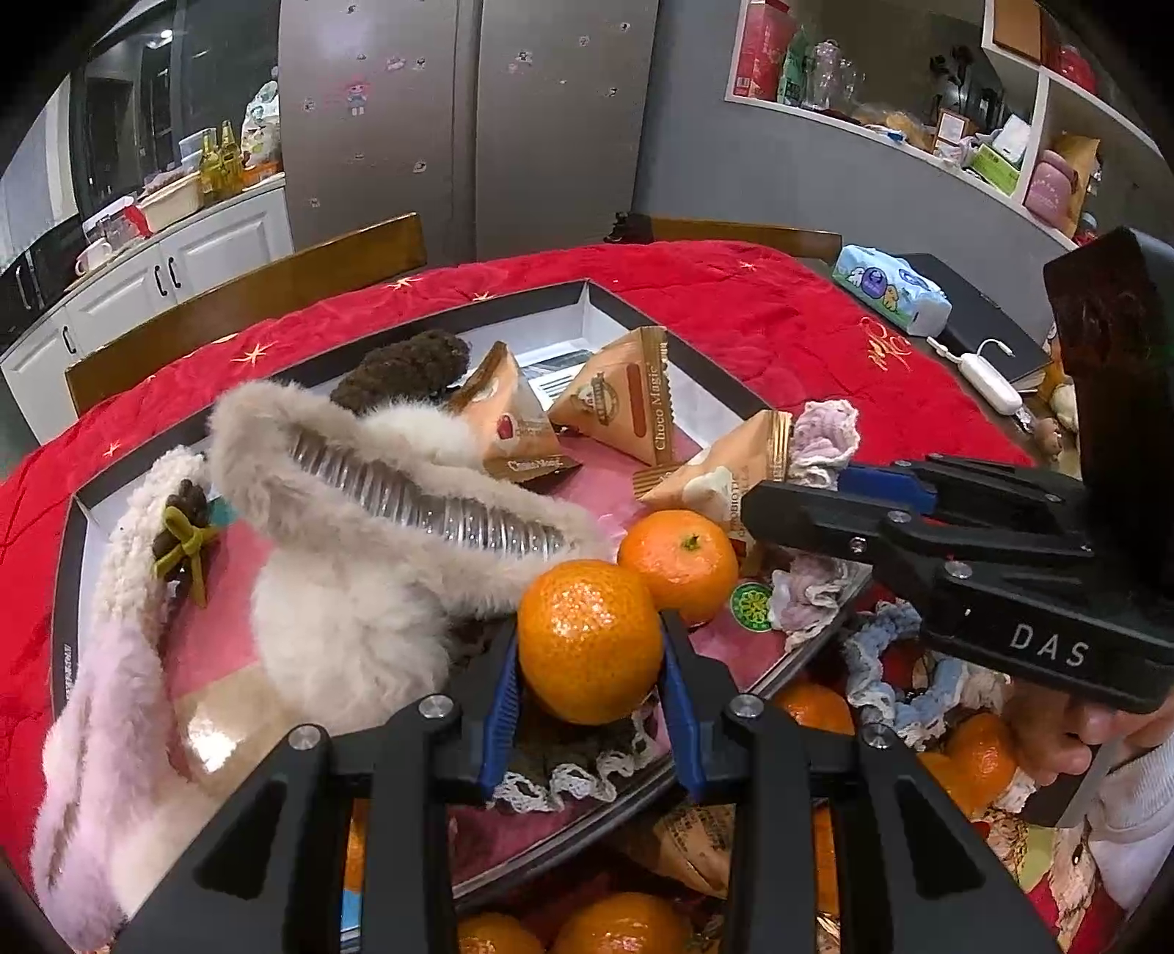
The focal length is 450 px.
Estimate the mandarin at (589, 641)'s real width, not how big it looks in the image. In millimeters, please.
My estimate is 33 mm.
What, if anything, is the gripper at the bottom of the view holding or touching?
It is holding an orange citrus fruit between its jaws.
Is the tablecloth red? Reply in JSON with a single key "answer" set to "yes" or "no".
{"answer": "yes"}
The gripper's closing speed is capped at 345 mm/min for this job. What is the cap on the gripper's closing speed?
345 mm/min
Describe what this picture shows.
A gripper works over a shallow tray of fluffy hair accessories and wrapped snacks on a red-covered table, with oranges around it and a second gripper at the right.
How far off is the mandarin at (589, 641) from whoever took this picture? In millimeters, please.
Maybe 91 mm.
